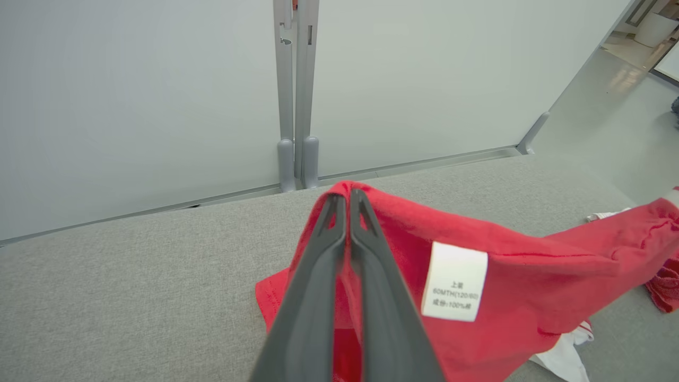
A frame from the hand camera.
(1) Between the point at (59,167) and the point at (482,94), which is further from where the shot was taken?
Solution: The point at (482,94)
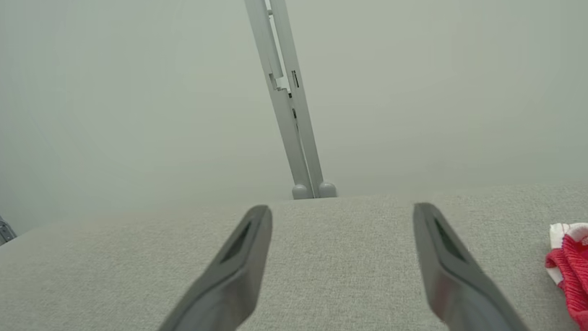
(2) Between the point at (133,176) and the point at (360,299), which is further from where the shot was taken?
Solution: The point at (133,176)
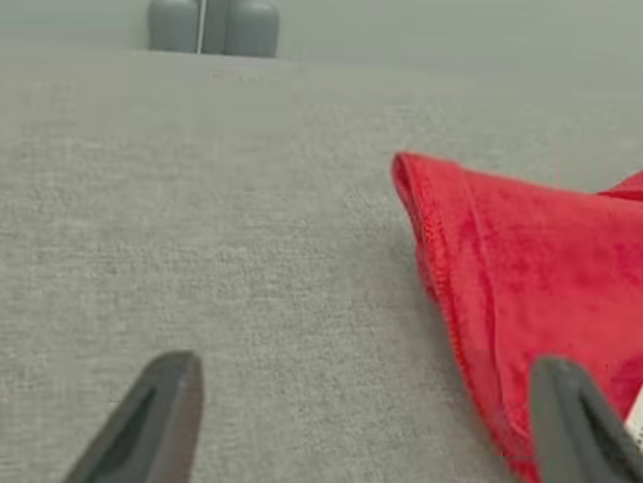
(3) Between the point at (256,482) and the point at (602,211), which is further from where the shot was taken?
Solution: The point at (602,211)
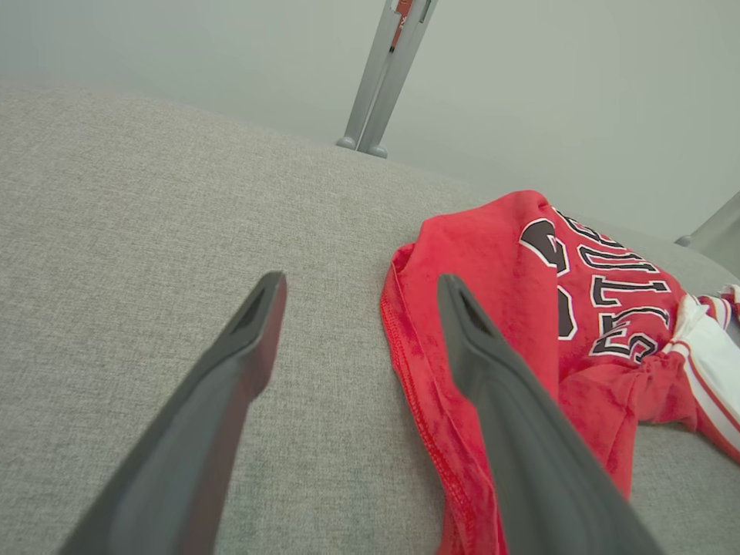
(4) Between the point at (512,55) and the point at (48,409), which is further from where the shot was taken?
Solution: The point at (512,55)
